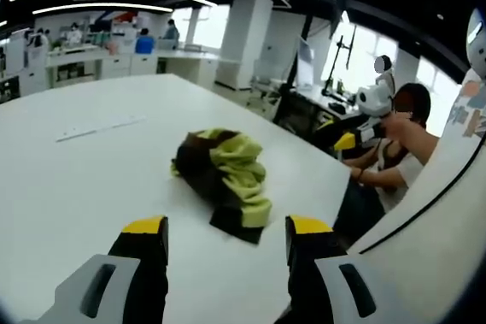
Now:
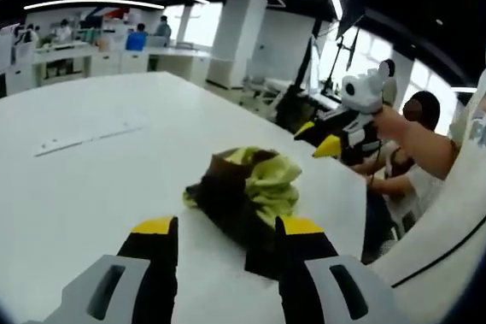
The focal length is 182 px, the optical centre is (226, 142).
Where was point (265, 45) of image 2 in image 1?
[272, 46]
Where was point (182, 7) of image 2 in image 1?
[190, 10]
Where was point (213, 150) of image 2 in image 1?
hidden
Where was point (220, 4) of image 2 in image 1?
[227, 6]
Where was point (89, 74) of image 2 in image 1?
[100, 77]
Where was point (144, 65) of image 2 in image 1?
[154, 67]
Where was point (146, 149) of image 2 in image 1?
[147, 135]
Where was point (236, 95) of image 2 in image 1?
[244, 96]
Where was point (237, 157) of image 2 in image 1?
[206, 134]
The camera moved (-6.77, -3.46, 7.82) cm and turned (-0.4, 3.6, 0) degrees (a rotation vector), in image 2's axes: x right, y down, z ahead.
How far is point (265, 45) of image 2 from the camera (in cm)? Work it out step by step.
Same point in image 1: (272, 46)
Lens distortion: too large to triangulate
Depth by eye: about 427.5 cm
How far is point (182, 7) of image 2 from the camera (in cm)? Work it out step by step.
Same point in image 1: (190, 10)
Lens distortion: too large to triangulate
Depth by eye: about 480.0 cm
